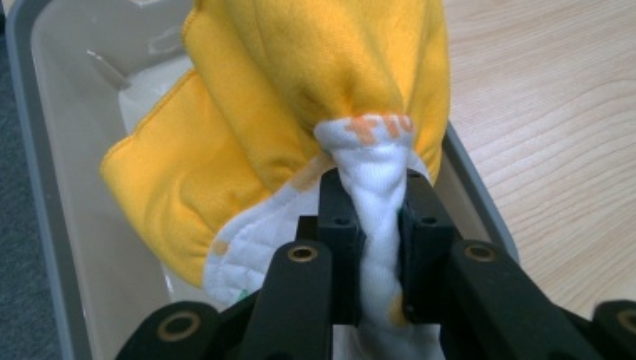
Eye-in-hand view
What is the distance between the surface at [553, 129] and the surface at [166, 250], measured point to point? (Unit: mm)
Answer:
271 mm.
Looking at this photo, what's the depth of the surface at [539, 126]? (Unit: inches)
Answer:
10.4 in.
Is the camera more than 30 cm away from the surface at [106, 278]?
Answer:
No.
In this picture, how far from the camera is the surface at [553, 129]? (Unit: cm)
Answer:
26.3 cm.
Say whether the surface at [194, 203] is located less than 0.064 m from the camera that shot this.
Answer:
No.
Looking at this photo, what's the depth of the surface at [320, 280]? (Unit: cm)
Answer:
6.5 cm.
